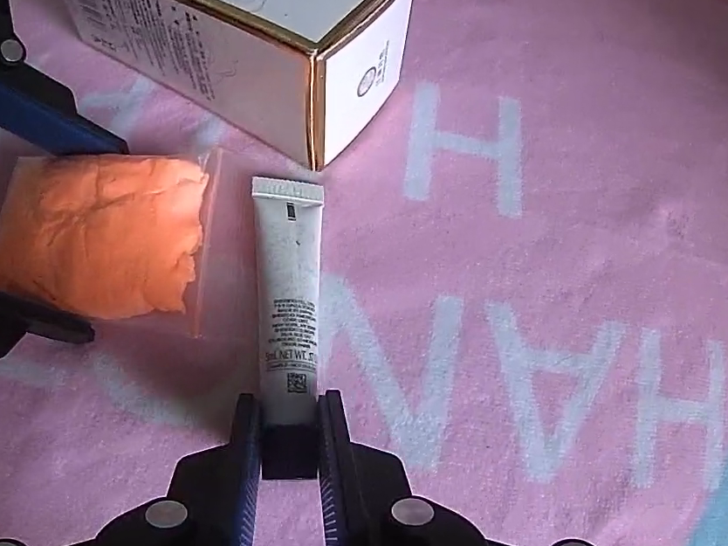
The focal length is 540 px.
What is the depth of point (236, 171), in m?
0.153
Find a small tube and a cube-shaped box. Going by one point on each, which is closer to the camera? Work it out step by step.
Small tube: at (288, 209), depth ≈ 14.3 cm
Cube-shaped box: at (273, 19), depth ≈ 11.2 cm
Compare the depths: 11.2 < 14.3
Closer to the camera: cube-shaped box
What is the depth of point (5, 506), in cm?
12.2
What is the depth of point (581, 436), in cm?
12.0
